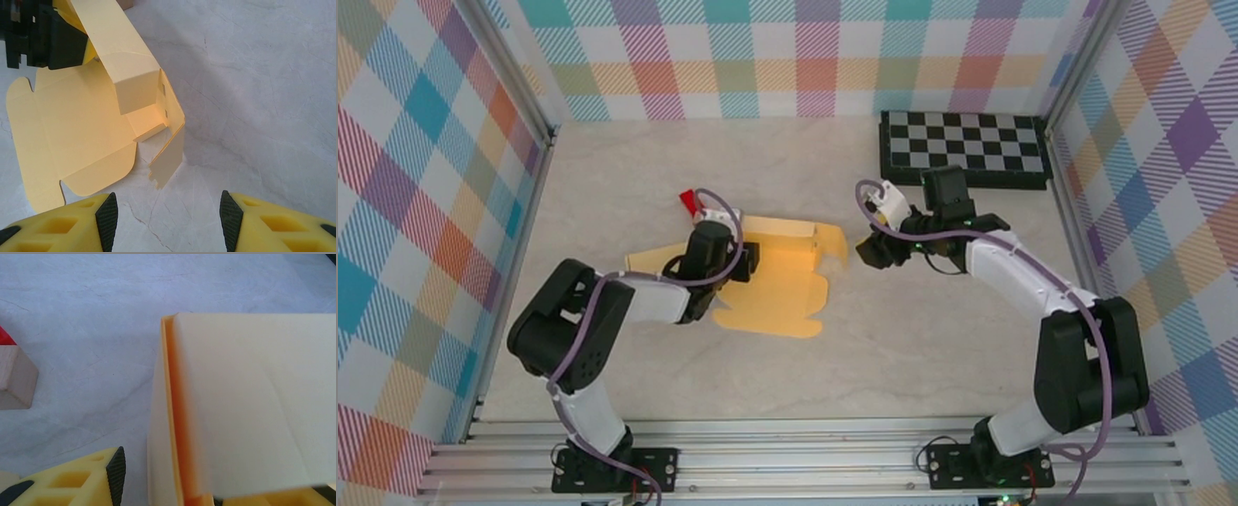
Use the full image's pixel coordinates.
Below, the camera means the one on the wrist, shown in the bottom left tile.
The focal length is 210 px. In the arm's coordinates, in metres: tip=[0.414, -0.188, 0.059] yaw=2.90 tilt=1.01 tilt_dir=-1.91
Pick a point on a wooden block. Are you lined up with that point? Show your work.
Wooden block: at (15, 377)
Spot straight below the gripper: (159, 468)
Error right in the image ≈ -0.086 m
Error up in the image ≈ 0.046 m
Image right, in the arm's axes = (cos(yaw), sin(yaw)) = (cos(2.90), sin(2.90)) = (-0.971, 0.239)
Image up, in the arm's axes = (-sin(yaw), cos(yaw)) = (-0.239, -0.971)
Move = error right × image right + error up × image up = -0.086 × (-0.971, 0.239) + 0.046 × (-0.239, -0.971) = (0.073, -0.065) m
Target = tip + move = (0.414, -0.188) + (0.073, -0.065) = (0.487, -0.253) m
Length of the move = √(0.073² + (-0.065)²) = 0.098 m
Lined up (within 0.02 m)? 0.098 ≥ 0.02, so no
